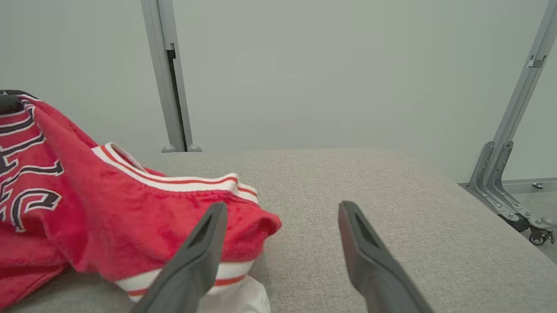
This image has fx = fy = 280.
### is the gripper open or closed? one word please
open

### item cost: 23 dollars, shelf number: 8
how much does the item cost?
23 dollars

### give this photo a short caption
gripper beside a crumpled red garment

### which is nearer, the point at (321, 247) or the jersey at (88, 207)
jersey at (88, 207)

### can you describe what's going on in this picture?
a red piece of clothing with white striped trim and dark lettering lies bunched up on the left side of a light grey-beige surface. two dark gripper fingers reach in from the bottom of the view. behind it all are pale panels with metal frame posts, one of them with a caster wheel at its foot.

